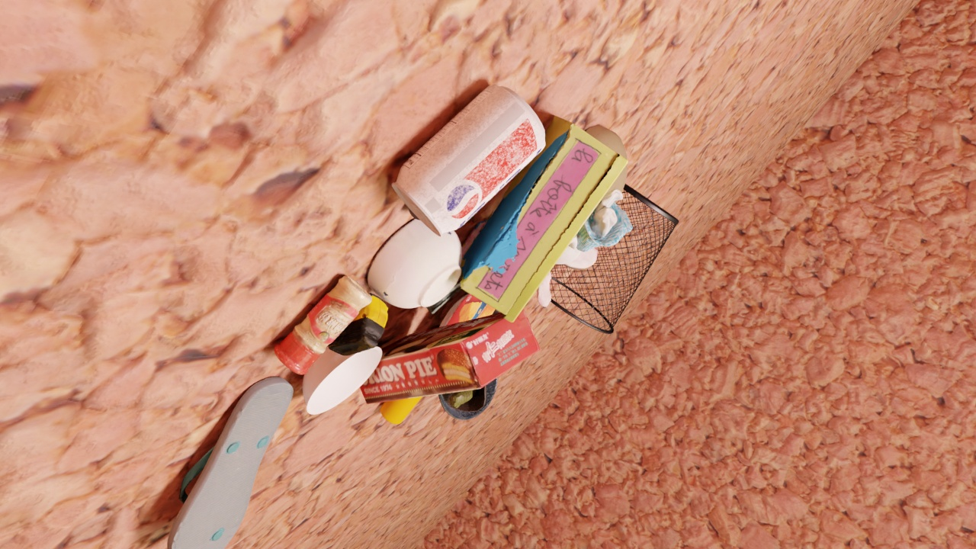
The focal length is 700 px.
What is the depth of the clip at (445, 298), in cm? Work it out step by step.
Edge pixels: (459, 281), (429, 312)
True span ≈ 6.0 cm
Span in pixels = √((459 − 429)² + (312 − 281)²) = 43 px
Distance = focal length × true span ÷ span in pixels = 700 × 6.0 ÷ 43 = 97.7 cm
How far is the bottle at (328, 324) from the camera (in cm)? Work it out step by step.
Edge pixels: (361, 286), (285, 366)
True span ≈ 11.3 cm
Span in pixels = √((361 − 285)² + (366 − 286)²) = 110 px
Distance = focal length × true span ÷ span in pixels = 700 × 11.3 ÷ 110 = 71.9 cm
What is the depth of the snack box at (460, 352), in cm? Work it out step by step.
Edge pixels: (361, 386), (538, 343)
True span ≈ 22.8 cm
Span in pixels = √((538 − 361)² + (386 − 343)²) = 182 px
Distance = focal length × true span ÷ span in pixels = 700 × 22.8 ÷ 182 = 87.7 cm
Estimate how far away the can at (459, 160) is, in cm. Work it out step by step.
Edge pixels: (412, 214), (528, 104)
True span ≈ 14.8 cm
Span in pixels = √((528 − 412)² + (214 − 104)²) = 160 px
Distance = focal length × true span ÷ span in pixels = 700 × 14.8 ÷ 160 = 64.8 cm
